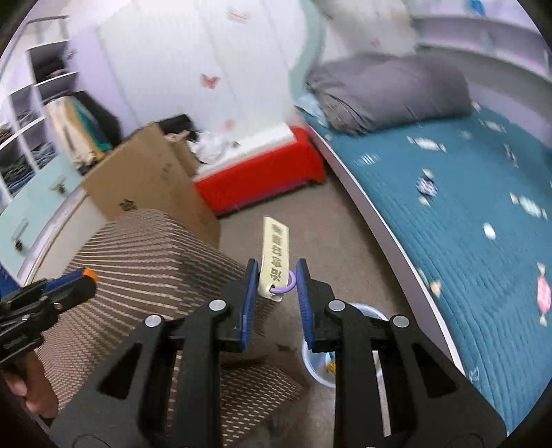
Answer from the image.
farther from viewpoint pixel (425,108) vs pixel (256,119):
Pixel (256,119)
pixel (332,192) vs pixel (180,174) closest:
Pixel (180,174)
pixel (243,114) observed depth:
136 centimeters
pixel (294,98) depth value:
132 centimeters
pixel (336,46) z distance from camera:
108 centimeters
